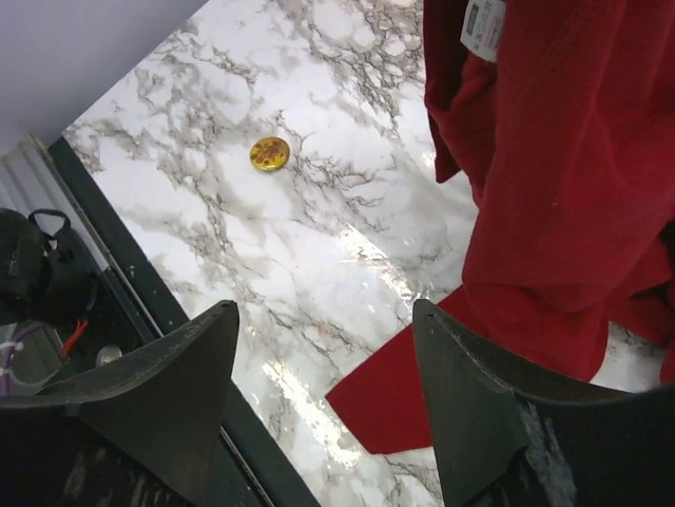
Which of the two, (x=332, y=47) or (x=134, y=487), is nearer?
(x=134, y=487)

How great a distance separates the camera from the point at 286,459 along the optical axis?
34.0cm

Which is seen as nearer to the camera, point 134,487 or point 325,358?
point 134,487

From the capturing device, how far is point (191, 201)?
18.14 inches

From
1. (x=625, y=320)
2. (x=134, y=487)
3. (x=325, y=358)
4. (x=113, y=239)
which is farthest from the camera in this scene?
(x=113, y=239)

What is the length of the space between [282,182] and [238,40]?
0.235 meters

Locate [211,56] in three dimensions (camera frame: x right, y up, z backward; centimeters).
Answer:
(-16.8, 26.0, -53.7)

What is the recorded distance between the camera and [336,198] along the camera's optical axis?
412 mm

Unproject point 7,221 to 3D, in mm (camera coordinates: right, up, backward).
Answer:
(-279, 29, -343)

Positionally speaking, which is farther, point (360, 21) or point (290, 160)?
point (360, 21)

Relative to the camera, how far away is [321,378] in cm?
35.5

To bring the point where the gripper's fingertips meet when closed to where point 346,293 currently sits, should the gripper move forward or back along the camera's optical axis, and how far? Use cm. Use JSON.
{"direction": "forward", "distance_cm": 22.6}

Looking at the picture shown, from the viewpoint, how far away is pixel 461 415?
9.1cm

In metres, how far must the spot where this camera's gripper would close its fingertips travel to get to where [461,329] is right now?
0.054

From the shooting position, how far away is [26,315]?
37.6cm

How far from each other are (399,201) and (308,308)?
0.132 m

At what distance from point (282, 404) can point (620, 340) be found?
0.893 feet

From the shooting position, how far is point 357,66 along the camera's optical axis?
1.527 feet

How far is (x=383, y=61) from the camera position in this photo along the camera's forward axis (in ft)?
1.501

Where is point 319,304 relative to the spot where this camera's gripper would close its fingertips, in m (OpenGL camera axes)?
(-0.013, -0.025, -0.229)

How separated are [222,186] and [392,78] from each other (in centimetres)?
22.0

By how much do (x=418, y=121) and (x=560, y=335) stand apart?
251 millimetres

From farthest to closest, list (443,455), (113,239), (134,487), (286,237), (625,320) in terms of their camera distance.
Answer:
(113,239) > (286,237) > (625,320) > (443,455) > (134,487)

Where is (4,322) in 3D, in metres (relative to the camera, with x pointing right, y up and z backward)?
(-0.303, -0.060, -0.369)

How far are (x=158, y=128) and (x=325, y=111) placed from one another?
0.220 metres

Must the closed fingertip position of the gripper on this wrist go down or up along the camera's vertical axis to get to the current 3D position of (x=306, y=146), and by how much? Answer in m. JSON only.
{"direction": "up", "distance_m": 0.137}

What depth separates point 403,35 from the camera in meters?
0.464
